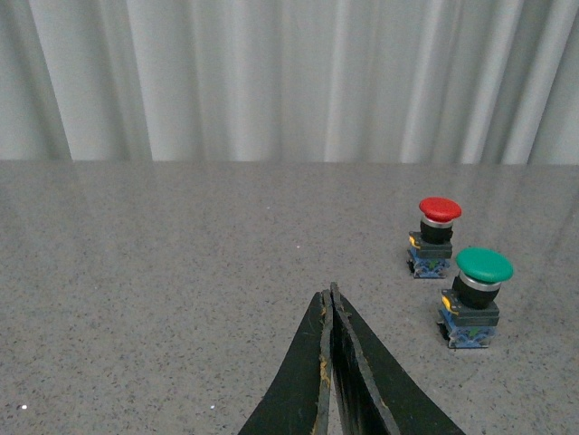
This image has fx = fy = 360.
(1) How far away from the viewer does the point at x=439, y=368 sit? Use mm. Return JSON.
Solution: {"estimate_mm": 267}
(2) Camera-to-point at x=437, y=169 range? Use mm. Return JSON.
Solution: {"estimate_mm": 639}
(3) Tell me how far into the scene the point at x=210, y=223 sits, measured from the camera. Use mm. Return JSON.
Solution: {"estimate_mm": 462}
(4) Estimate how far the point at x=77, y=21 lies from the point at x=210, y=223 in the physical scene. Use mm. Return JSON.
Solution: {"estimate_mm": 413}
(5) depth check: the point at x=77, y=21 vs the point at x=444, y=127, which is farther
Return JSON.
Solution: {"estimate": "point at x=444, y=127"}
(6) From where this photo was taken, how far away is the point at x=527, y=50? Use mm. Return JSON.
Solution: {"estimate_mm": 592}
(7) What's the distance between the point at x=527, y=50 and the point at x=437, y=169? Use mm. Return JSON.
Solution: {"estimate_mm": 237}
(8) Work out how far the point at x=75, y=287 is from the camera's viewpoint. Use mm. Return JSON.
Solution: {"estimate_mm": 349}
